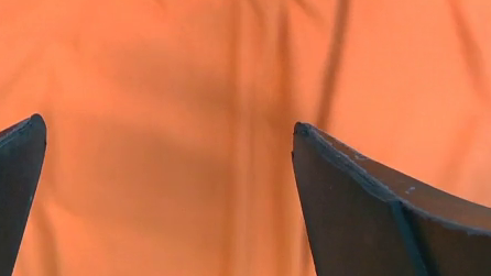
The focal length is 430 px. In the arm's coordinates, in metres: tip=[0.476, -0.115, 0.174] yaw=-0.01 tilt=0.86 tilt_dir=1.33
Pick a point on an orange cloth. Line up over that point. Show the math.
Orange cloth: pixel (135, 21)
Where the gripper would land: (119, 92)
Gap right in the picture ≈ 0.010 m
Gap up in the picture ≈ 0.050 m
Picture right, in the arm's axes = (cos(yaw), sin(yaw)) = (cos(-0.01), sin(-0.01)) = (1.000, -0.010)
Picture up, in the arm's axes = (-sin(yaw), cos(yaw)) = (0.010, 1.000)
Move = gap right · picture right + gap up · picture up = 0.010 · (1.000, -0.010) + 0.050 · (0.010, 1.000) = (0.011, 0.050) m
Goal = tip + move = (0.476, -0.115) + (0.011, 0.050) = (0.487, -0.065) m
Length of the move = √(0.011² + 0.050²) = 0.051 m
Lined up before the move (within 0.02 m)? 0.051 ≥ 0.02, so no
